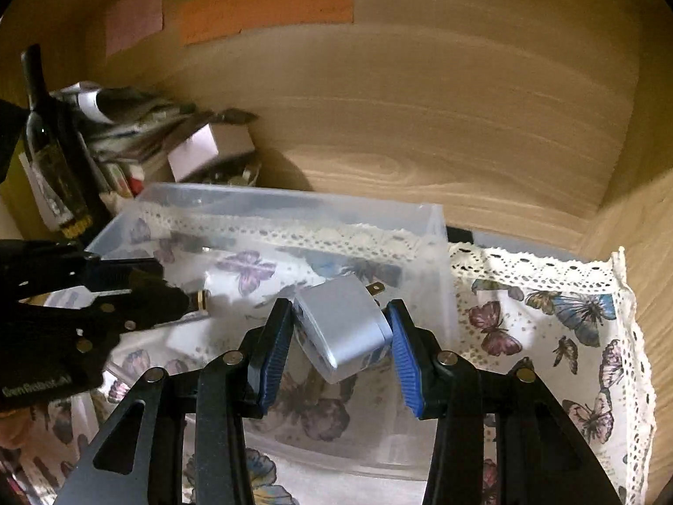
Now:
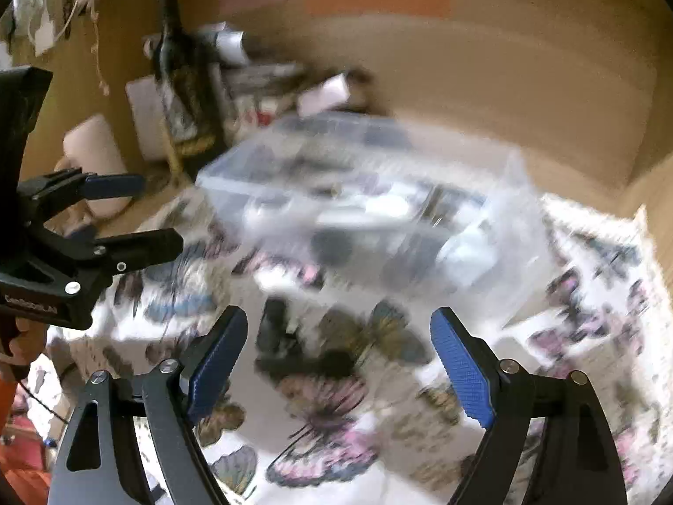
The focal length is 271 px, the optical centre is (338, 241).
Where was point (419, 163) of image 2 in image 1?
[312, 229]
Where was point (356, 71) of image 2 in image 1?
[236, 109]
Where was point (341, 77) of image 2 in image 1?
[209, 127]
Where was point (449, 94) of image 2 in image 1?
[354, 125]
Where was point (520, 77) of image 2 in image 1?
[452, 90]
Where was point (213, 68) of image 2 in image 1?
[78, 135]
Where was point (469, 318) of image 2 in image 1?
[358, 468]
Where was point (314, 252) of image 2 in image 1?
hidden
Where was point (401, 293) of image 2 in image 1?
[270, 440]
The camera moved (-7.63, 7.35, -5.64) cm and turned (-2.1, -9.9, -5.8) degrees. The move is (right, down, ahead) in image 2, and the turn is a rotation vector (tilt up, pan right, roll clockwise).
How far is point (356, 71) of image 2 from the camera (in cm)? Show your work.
Same point in image 1: (236, 109)
Lens distortion: too large to triangulate
Depth by eye: about 32.5 cm
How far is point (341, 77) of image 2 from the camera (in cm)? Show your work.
Same point in image 1: (209, 127)
Lens distortion: too large to triangulate
Depth by eye: about 29.0 cm
